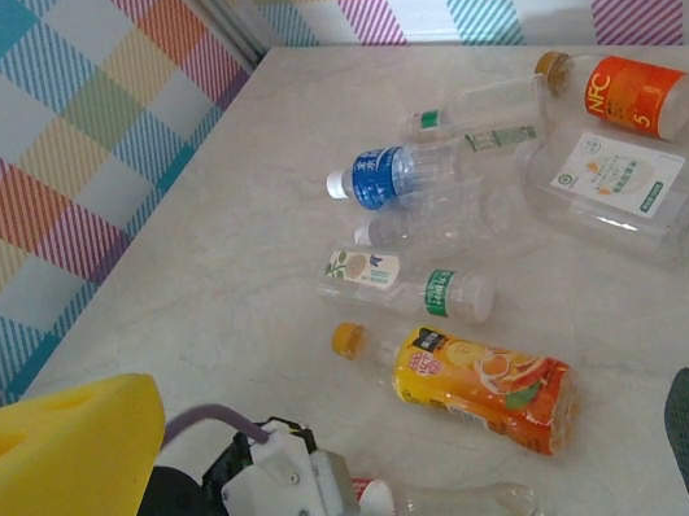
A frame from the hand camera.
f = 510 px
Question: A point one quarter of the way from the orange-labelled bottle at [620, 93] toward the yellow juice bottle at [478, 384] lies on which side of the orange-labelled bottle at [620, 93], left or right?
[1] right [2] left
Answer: 2

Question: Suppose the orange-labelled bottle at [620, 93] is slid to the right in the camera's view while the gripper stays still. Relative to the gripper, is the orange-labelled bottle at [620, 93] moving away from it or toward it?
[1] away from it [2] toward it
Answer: 1

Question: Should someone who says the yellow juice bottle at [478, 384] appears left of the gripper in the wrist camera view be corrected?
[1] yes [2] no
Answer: 1

